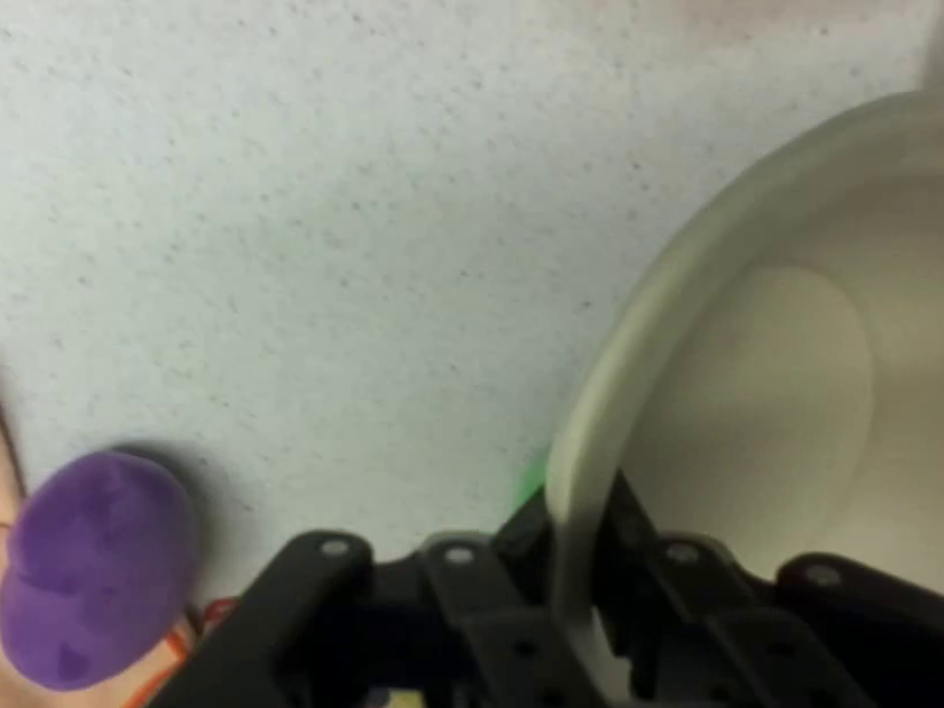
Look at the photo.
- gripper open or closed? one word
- Closed
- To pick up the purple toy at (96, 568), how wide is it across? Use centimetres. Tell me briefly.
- 6.8cm or so.
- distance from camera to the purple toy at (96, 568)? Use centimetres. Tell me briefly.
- Roughly 29.7cm.
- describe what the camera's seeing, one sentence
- A black gripper is at the rim of a whitish bowl over a pale speckled surface, with a rounded purple object at the lower left.
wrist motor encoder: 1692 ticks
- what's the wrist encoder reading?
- 1692 ticks
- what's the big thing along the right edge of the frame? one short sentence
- It's a whitish bowl.
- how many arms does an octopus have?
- Eight arms
